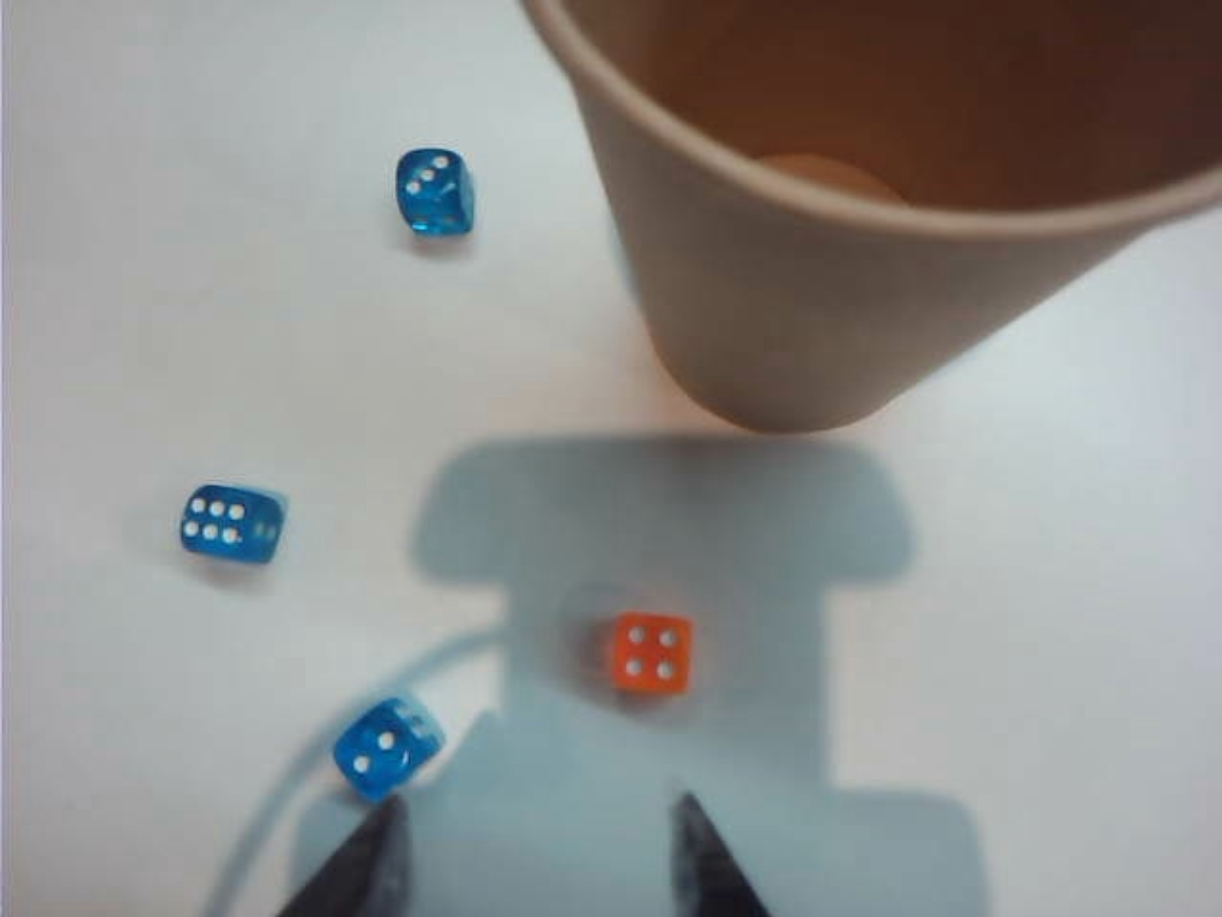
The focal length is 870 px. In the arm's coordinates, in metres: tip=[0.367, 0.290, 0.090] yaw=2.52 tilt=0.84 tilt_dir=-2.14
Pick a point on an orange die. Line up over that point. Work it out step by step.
Orange die: at (652, 644)
Going straight down, the gripper lands at: (583, 767)
Gap right in the image ≈ 0.012 m
Gap up in the image ≈ 0.018 m
Image right, in the arm's axes = (cos(yaw), sin(yaw)) = (cos(2.52), sin(2.52)) = (-0.813, 0.582)
Image up, in the arm's axes = (-sin(yaw), cos(yaw)) = (-0.582, -0.813)
Move = gap right * image right + gap up * image up = 0.012 * (-0.813, 0.582) + 0.018 * (-0.582, -0.813) = (-0.020, -0.008) m
Goal = tip + move = (0.367, 0.290) + (-0.020, -0.008) = (0.347, 0.282) m
Distance to move = sqrt((-0.020)^2 + (-0.008)^2) = 0.022 m
Lined up to begin with (within 0.02 m)? 0.022 >= 0.02, so no
